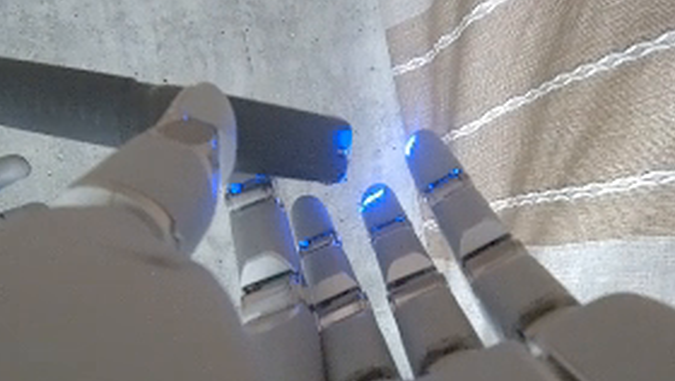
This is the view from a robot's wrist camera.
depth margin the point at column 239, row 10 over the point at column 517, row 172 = 112 millimeters
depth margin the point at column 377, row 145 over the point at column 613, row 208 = 335 millimeters
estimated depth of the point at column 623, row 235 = 511 millimeters
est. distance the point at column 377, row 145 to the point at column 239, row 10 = 267 millimeters
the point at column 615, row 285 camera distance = 531 millimeters
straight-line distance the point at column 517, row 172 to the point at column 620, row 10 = 198 millimeters
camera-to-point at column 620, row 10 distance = 467 millimeters
